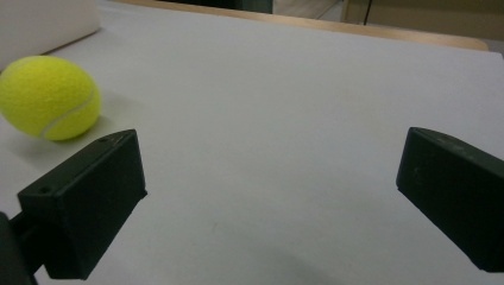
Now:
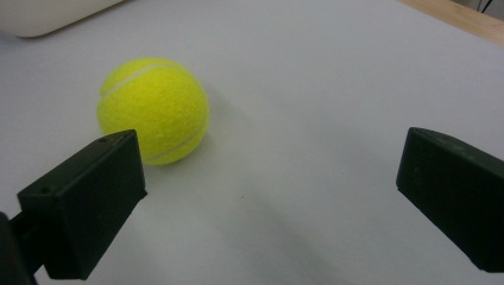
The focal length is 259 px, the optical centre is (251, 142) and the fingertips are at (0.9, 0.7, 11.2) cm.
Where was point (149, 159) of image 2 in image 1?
[41, 134]
